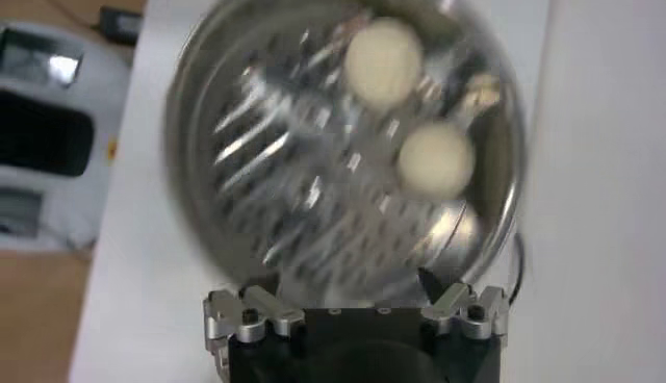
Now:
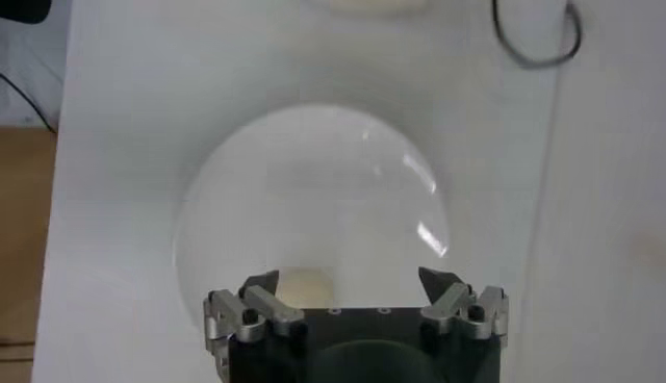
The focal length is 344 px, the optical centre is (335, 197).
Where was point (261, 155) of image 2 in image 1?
out of view
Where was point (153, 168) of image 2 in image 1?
out of view
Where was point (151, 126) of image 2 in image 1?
[143, 370]
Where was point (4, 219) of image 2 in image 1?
[34, 320]
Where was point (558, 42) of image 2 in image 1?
[506, 266]
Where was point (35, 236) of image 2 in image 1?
[59, 336]
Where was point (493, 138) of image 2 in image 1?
hidden
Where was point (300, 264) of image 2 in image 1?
out of view
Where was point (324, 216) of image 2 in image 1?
out of view
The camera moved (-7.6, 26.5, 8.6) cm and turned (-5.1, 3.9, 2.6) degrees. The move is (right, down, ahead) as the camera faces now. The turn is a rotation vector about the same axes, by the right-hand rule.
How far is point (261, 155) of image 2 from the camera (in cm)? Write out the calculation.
In image 1: out of view, so can't triangulate
Depth by eye ≈ 37.0 cm
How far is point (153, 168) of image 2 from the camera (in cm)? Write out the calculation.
In image 1: out of view, so can't triangulate
Depth by eye ≈ 35.0 cm
